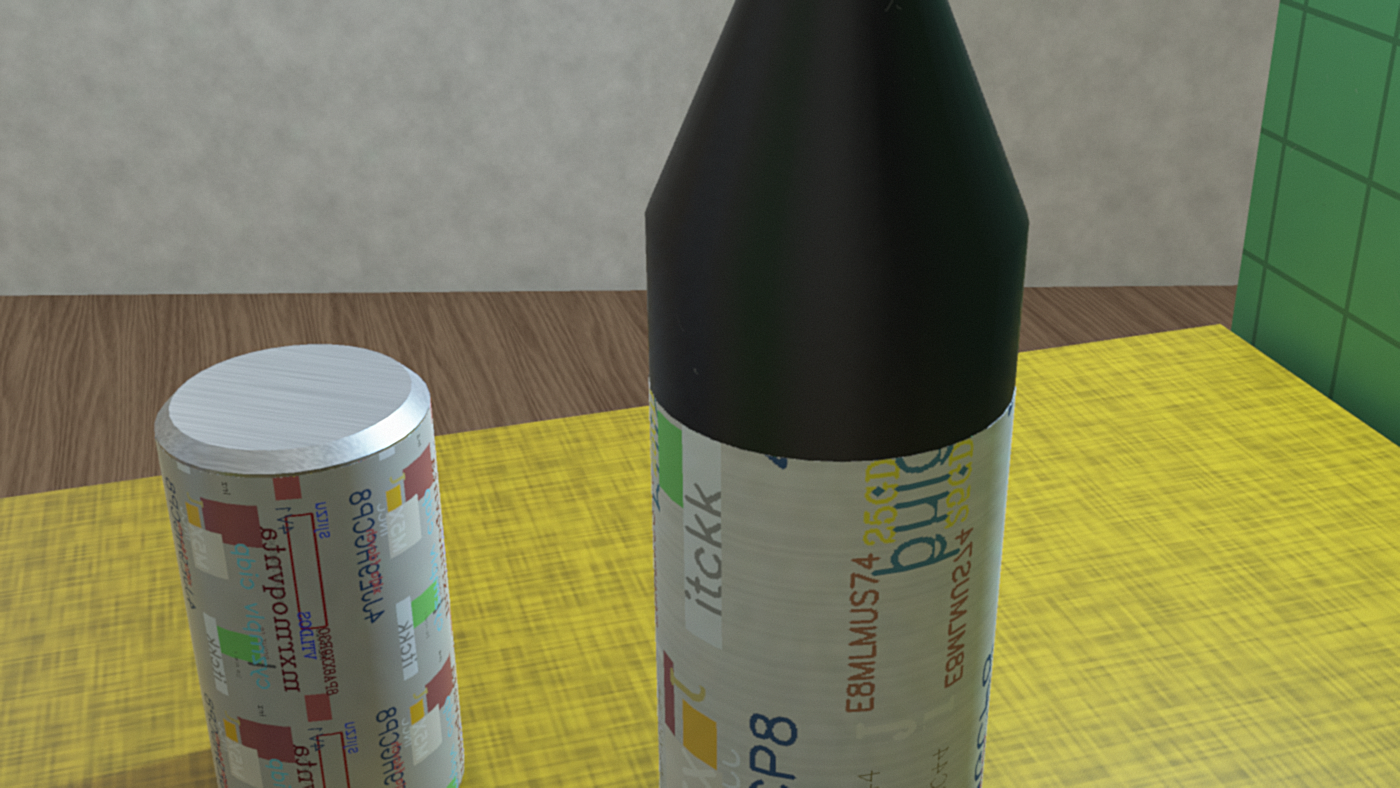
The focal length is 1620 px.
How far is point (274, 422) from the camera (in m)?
0.383
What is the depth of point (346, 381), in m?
0.403
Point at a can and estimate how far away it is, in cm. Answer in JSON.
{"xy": [314, 569], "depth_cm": 38.2}
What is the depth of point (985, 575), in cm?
33.6
